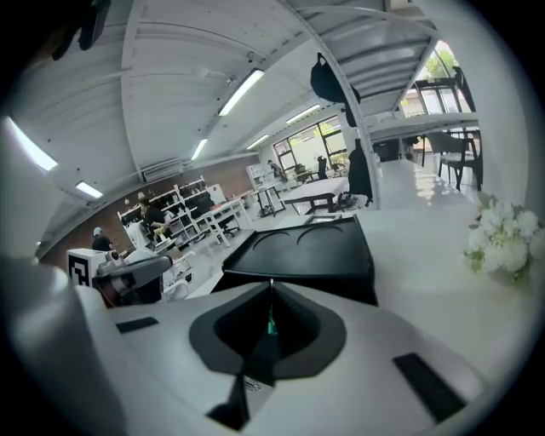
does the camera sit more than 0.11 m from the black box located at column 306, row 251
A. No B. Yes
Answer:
B.
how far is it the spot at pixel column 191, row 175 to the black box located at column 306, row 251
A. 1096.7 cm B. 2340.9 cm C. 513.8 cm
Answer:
C.
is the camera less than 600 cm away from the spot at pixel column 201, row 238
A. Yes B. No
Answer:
A.
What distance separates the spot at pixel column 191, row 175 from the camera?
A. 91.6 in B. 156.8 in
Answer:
B.
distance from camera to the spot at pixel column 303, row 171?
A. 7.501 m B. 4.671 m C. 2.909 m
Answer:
B.
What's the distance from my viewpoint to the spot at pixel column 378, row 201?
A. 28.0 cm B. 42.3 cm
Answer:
B.
